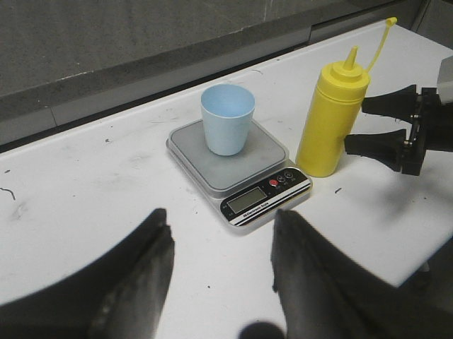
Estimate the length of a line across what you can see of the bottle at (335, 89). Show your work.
Physical size ≈ 5.9 cm
Edges: (318, 82), (362, 100)
Size in pixels = √((362 − 318)² + (100 − 82)²) = 48 px
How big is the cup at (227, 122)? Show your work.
Physical size ≈ 10.0 cm
Edges: (227, 84), (227, 155)
Size in pixels = 155 − 84 = 71 px
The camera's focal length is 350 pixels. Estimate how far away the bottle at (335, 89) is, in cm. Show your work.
Distance = focal length × physical size / size in pixels = 350 × 5.9 / 48 = 43.0 cm
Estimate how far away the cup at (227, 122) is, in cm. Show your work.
Distance = focal length × physical size / size in pixels = 350 × 10.0 / 71 = 49.3 cm
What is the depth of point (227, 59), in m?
0.712
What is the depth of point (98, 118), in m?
0.614
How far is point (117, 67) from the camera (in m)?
0.567
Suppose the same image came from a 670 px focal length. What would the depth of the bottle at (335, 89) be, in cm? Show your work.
Distance = focal length × physical size / size in pixels = 670 × 5.9 / 48 = 82.4 cm
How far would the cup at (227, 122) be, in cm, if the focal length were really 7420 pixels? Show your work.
Distance = focal length × physical size / size in pixels = 7420 × 10.0 / 71 = 1045.1 cm
